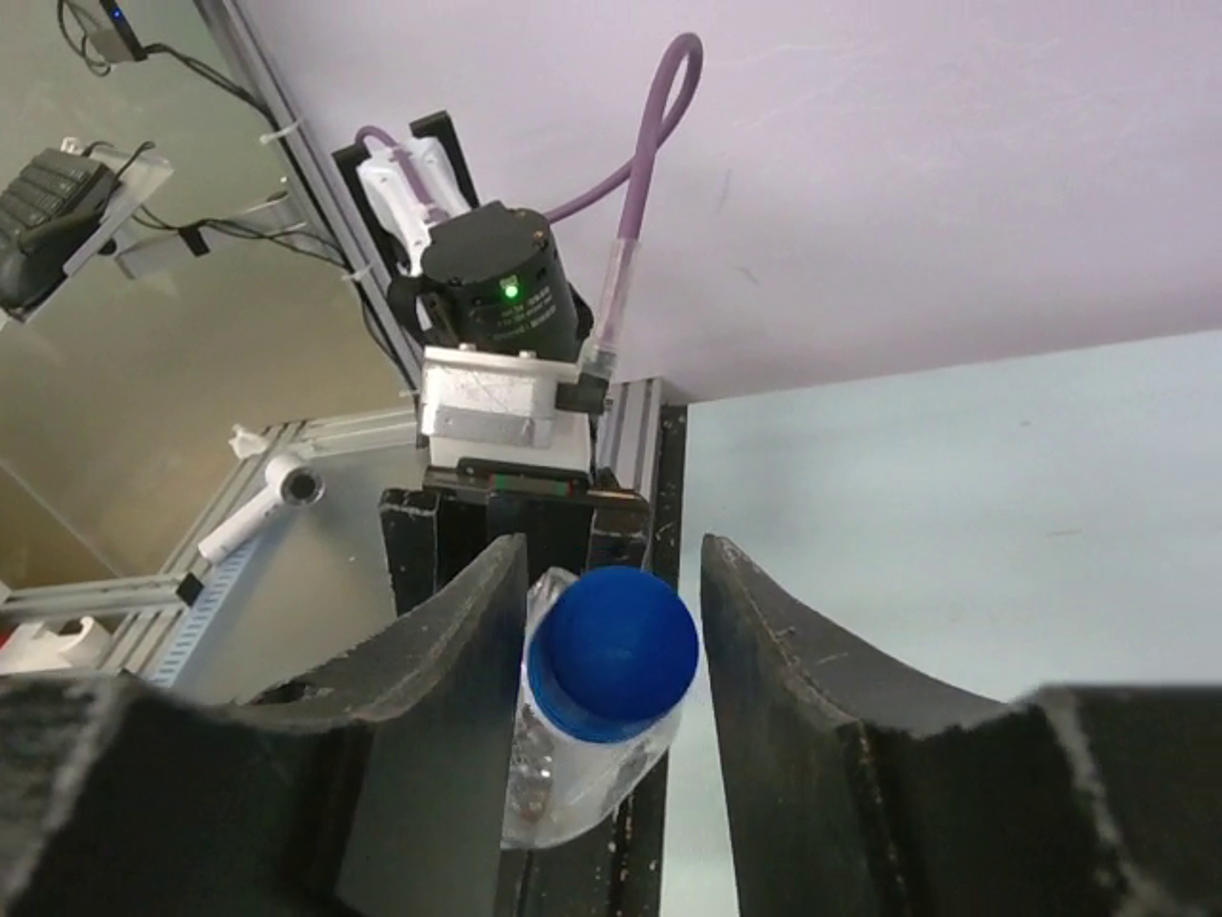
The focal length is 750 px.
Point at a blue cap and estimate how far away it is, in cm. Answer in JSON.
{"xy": [613, 654], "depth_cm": 13.2}
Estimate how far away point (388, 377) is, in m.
0.978
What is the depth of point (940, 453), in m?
0.705
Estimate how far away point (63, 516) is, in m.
1.472
